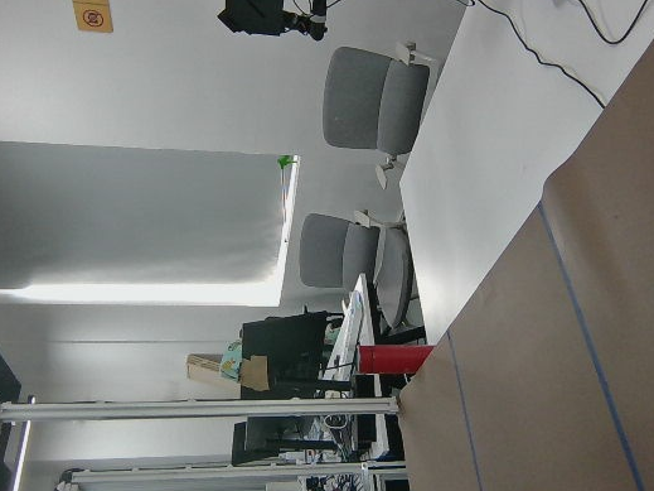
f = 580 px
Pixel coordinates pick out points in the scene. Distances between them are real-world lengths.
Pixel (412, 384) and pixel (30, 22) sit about 240 cm from each other.
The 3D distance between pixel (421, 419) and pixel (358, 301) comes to 109 cm.
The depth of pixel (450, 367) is 111 cm.
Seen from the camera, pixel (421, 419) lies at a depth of 127 cm.
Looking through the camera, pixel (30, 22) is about 262 cm away.
